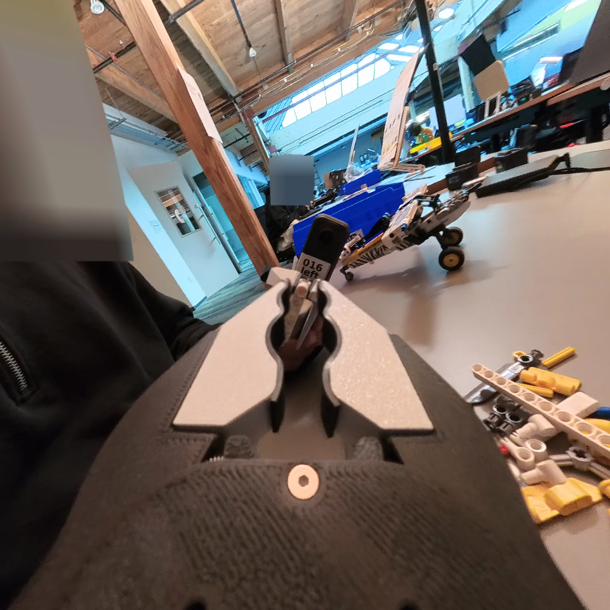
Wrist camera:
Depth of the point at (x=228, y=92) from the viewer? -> About 480.7 centimetres
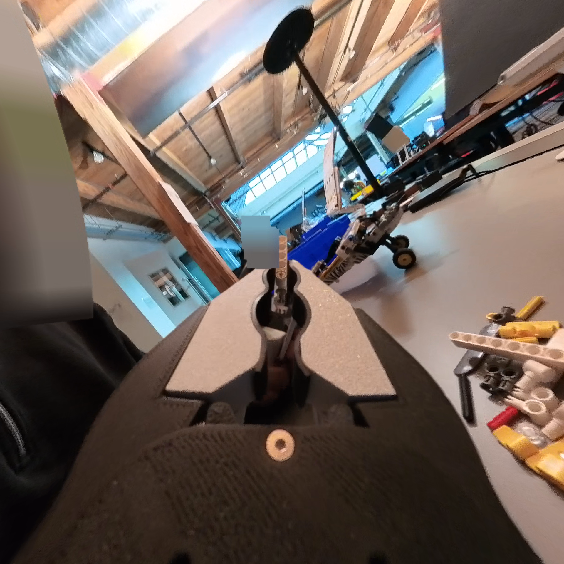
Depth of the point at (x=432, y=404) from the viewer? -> About 6.2 centimetres
